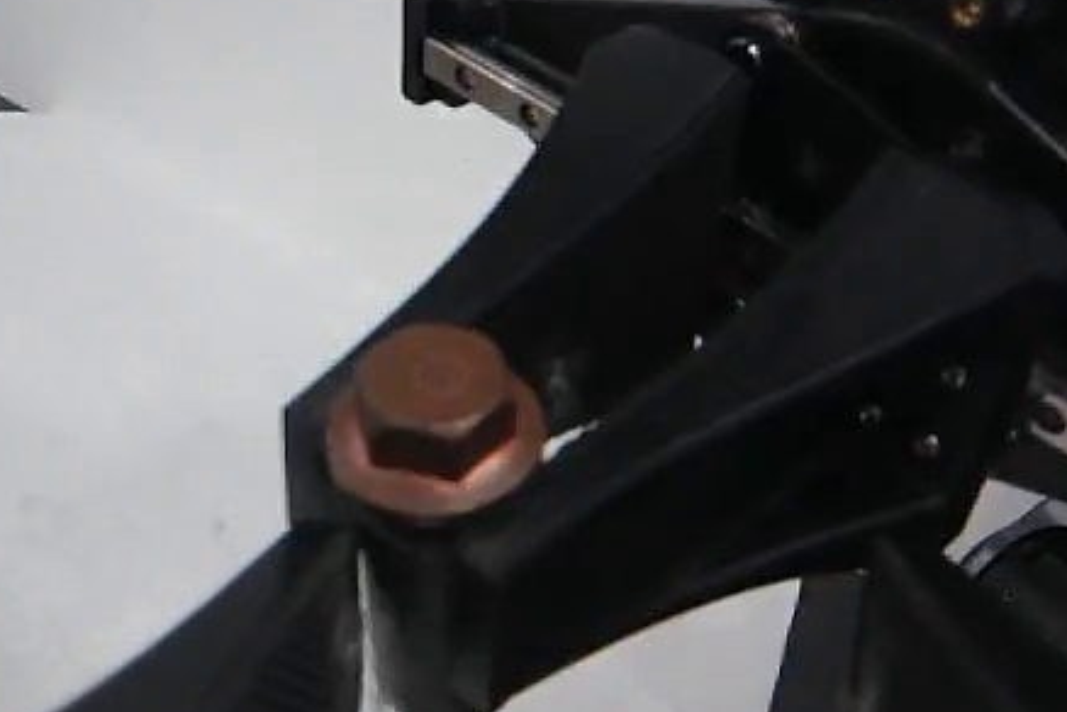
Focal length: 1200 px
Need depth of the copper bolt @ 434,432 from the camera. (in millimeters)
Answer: In this image, the depth of the copper bolt @ 434,432 is roughly 110 mm.
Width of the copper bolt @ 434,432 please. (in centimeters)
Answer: To fit around the copper bolt @ 434,432, the fingers should spread 2.0 cm.
